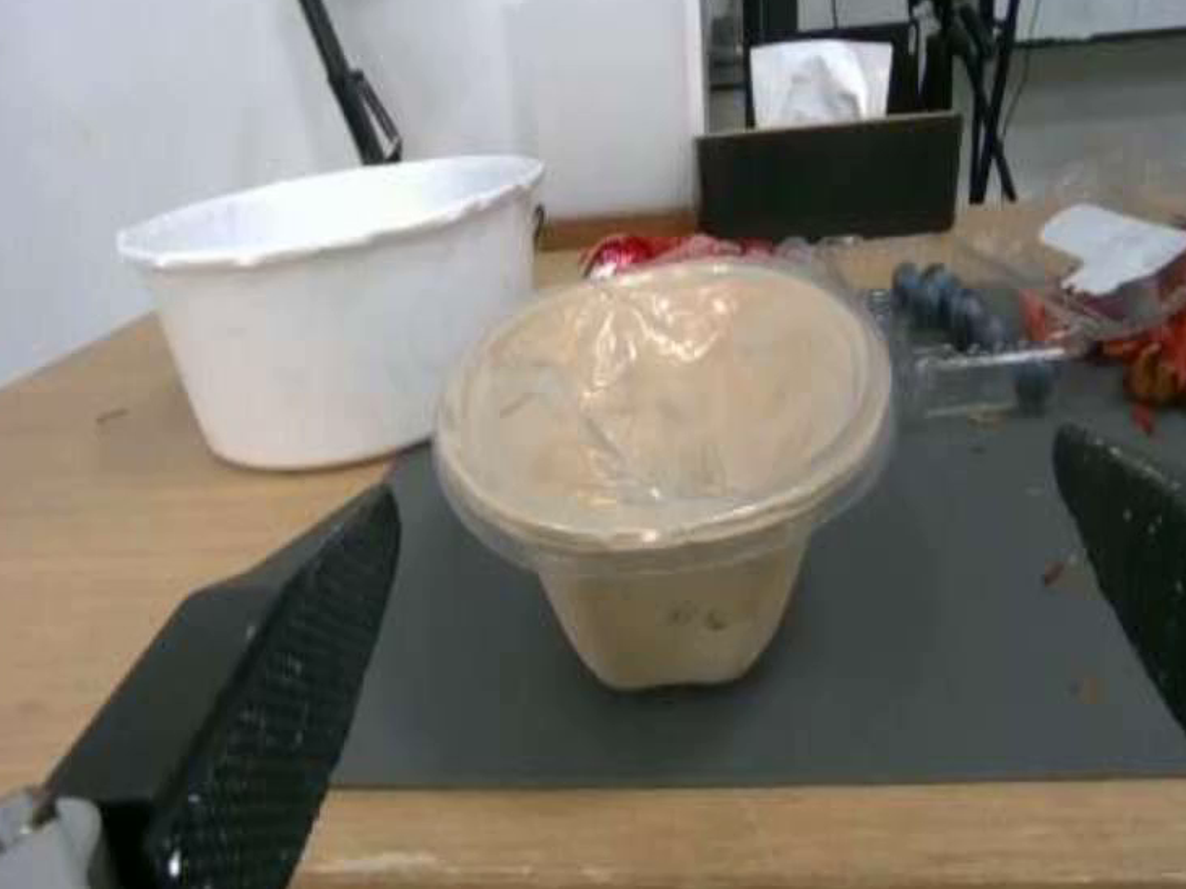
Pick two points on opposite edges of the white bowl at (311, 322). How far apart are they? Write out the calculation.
Actual size: about 18.0 cm
Opposite edges: (171, 348), (531, 283)
Size in pixels = sqrt((531 - 171)^2 + (348 - 283)^2) = 366 px
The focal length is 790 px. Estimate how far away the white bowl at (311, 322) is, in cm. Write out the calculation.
Depth = focal length * actual size / size in pixels = 790 * 18.0 / 366 = 38.9 cm
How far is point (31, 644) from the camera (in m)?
0.294
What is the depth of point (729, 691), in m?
0.236
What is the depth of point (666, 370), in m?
0.337
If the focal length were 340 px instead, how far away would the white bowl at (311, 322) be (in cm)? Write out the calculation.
Depth = focal length * actual size / size in pixels = 340 * 18.0 / 366 = 16.7 cm
